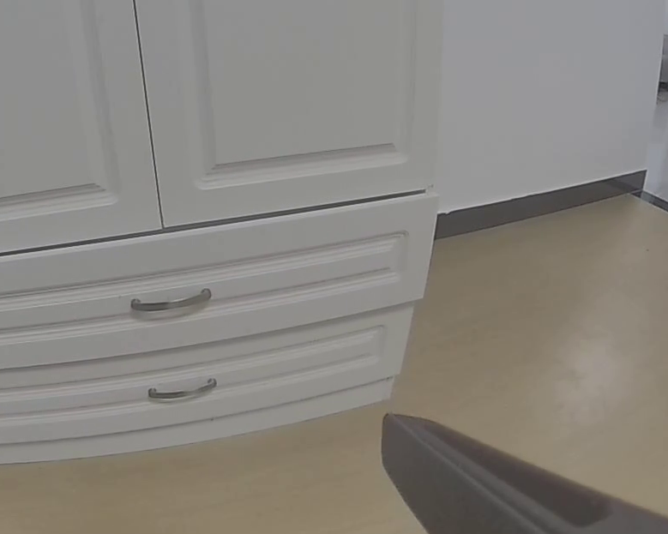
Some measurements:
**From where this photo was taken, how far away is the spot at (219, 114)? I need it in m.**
approx. 0.494 m

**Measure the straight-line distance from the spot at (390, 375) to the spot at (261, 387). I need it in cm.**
approx. 25.2 cm

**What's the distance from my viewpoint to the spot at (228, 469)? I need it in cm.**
approx. 74.4 cm

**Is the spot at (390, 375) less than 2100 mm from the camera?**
yes

